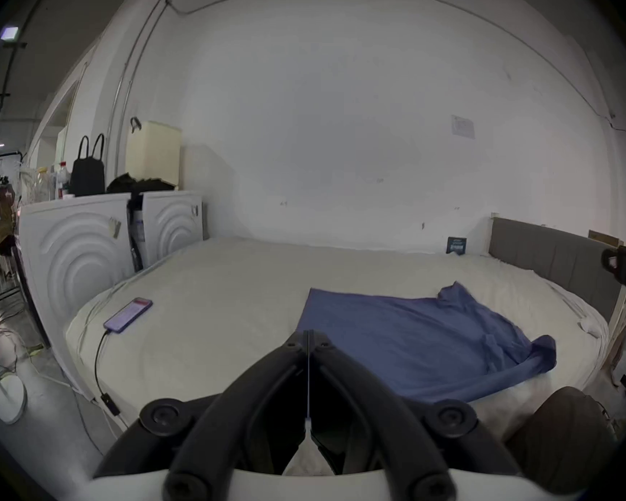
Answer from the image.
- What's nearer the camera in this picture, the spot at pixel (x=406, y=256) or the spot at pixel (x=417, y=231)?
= spot at pixel (x=406, y=256)
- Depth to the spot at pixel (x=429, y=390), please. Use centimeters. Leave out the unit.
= 28.3
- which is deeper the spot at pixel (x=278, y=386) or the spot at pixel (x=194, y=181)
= spot at pixel (x=194, y=181)
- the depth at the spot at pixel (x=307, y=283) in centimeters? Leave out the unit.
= 71.7
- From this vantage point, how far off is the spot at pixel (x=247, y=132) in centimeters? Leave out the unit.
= 129.6
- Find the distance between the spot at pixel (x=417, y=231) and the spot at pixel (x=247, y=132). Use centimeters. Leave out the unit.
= 142.7
